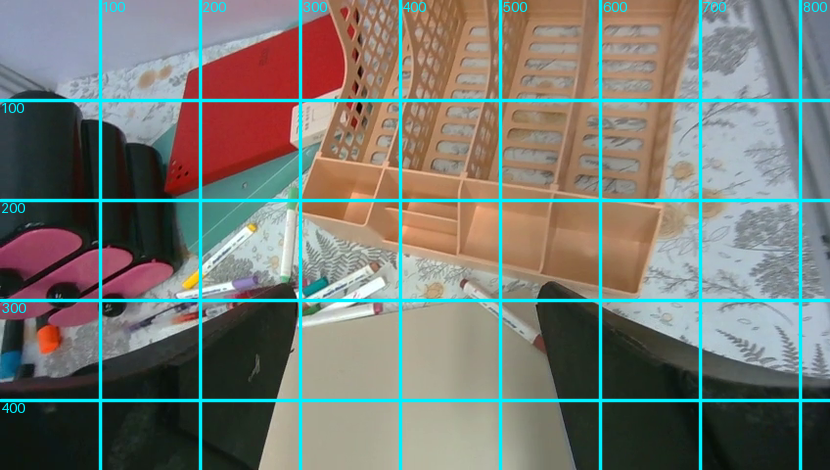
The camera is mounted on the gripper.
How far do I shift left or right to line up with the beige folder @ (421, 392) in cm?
Roughly 0.3 centimetres to the right for the beige folder @ (421, 392).
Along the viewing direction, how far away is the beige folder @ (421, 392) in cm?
Close to 42.4 centimetres.
